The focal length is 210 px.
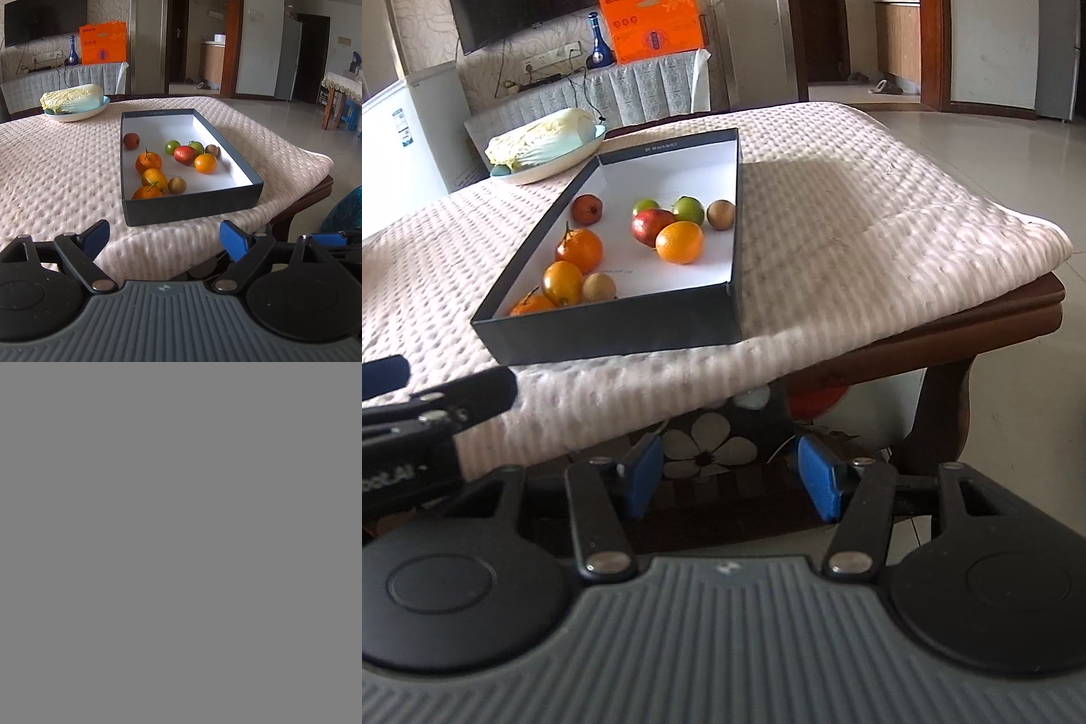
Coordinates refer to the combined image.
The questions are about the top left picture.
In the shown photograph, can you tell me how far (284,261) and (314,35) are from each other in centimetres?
432.4

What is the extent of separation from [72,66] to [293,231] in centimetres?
206.6

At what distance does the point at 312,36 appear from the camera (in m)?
2.475

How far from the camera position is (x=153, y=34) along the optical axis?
1789 millimetres

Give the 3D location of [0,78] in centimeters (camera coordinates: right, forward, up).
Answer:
(-174.5, 125.5, 100.4)

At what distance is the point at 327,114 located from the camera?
1995 mm

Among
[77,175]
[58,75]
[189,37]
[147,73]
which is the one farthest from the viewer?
[189,37]

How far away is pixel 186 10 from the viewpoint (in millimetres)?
2597

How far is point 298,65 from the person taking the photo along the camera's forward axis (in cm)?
274.8

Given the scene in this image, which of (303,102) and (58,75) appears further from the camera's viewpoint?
(303,102)

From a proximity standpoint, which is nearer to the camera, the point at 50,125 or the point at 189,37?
the point at 50,125

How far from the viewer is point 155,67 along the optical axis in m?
2.030

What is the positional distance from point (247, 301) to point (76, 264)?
61mm

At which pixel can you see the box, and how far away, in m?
(194, 207), 0.234 m

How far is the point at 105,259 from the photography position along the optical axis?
0.595 ft

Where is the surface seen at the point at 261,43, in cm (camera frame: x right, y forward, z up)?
(115.8, 226.5, 186.6)

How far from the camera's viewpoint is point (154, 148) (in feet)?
1.251

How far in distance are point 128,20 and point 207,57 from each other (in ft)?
5.806
